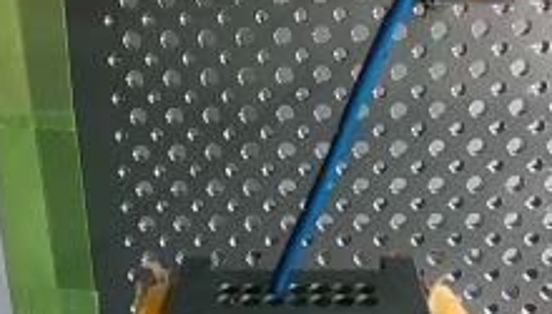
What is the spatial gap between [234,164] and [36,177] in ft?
0.365

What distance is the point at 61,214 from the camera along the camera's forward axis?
0.425 metres

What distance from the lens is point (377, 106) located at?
0.397m

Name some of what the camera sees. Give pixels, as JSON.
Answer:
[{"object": "blue cable", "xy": [352, 126]}]

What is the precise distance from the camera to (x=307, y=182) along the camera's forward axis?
408mm

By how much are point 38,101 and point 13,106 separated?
1.5 centimetres

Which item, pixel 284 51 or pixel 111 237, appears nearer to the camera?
pixel 284 51

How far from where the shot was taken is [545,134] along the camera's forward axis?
0.392 m

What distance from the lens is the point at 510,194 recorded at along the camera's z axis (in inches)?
15.69

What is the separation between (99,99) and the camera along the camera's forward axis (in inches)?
16.18

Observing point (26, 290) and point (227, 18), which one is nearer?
point (227, 18)

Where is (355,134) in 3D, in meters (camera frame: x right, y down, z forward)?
(0.042, -0.012, 0.401)

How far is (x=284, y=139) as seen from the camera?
0.405m

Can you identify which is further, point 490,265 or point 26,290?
point 26,290

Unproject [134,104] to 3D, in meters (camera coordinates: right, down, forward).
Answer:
(-0.076, -0.028, 0.409)

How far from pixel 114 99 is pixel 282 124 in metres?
0.092

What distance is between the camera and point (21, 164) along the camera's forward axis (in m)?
0.422

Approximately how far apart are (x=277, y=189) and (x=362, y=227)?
0.051 metres
